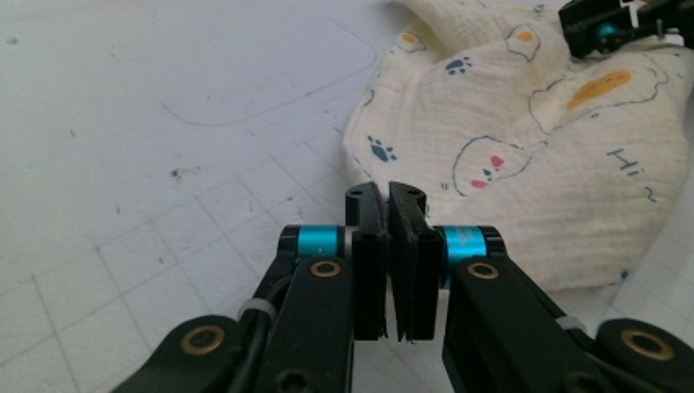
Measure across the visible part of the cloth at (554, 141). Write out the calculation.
Physical span ≈ 16.0 cm
Opposite edges: (382, 64), (676, 196)
Span in the image = sqrt((676 - 382)^2 + (196 - 64)^2) = 322 px
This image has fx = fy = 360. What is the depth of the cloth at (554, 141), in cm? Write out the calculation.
Distance = focal length * physical span / span in the image = 360 * 16.0 / 322 = 17.9 cm
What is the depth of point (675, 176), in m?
0.134
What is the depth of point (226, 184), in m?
0.159
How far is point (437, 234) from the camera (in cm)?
7.9
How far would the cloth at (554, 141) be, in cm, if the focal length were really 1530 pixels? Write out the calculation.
Distance = focal length * physical span / span in the image = 1530 * 16.0 / 322 = 76.0 cm
